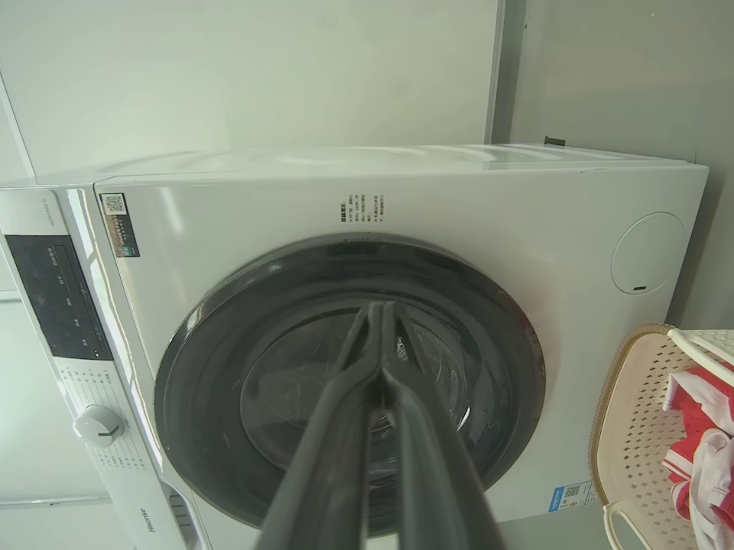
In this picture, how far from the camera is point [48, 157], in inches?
roughly 38.8 in
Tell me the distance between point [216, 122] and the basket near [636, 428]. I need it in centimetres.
roughly 107.1 cm
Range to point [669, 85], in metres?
roughly 0.532 m
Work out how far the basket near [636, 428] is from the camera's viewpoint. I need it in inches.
roughly 18.2 in
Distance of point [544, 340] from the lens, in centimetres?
roughly 49.3 cm
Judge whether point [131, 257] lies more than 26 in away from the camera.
no
